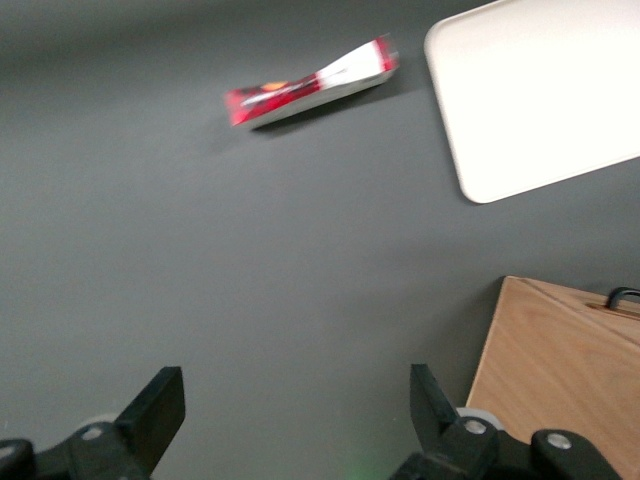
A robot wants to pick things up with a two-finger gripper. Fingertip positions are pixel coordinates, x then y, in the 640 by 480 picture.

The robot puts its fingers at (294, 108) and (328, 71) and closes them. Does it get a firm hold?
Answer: No

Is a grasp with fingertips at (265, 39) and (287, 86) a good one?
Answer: No

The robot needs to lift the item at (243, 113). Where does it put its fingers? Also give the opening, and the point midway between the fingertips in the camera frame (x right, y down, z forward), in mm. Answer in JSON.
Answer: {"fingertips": [[308, 68], [317, 108]], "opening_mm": 50, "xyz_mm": [-13, -196, 486]}

